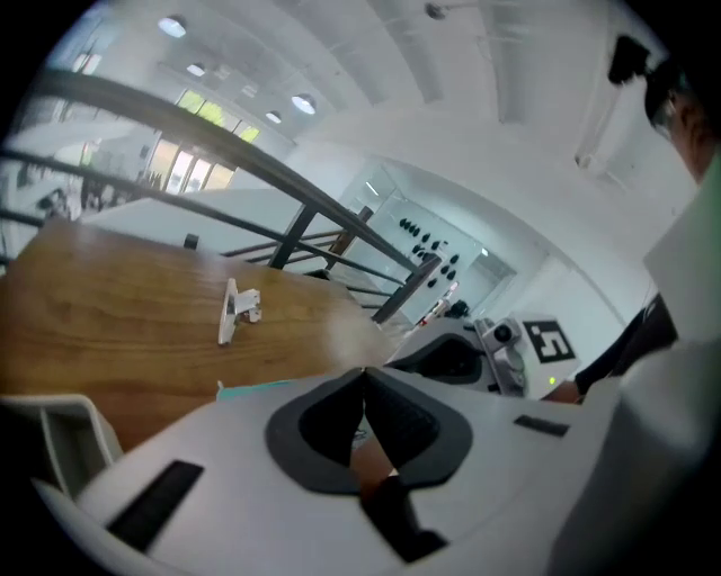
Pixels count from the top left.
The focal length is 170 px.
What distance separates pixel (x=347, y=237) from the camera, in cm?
286.3 centimeters.
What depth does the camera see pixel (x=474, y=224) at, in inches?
121.5 inches.
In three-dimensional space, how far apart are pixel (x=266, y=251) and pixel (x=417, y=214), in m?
3.794 meters.
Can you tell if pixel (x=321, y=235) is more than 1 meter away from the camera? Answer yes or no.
Yes.
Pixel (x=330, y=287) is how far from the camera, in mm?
723 millimeters.
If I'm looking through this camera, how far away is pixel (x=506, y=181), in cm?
153.6 centimeters.
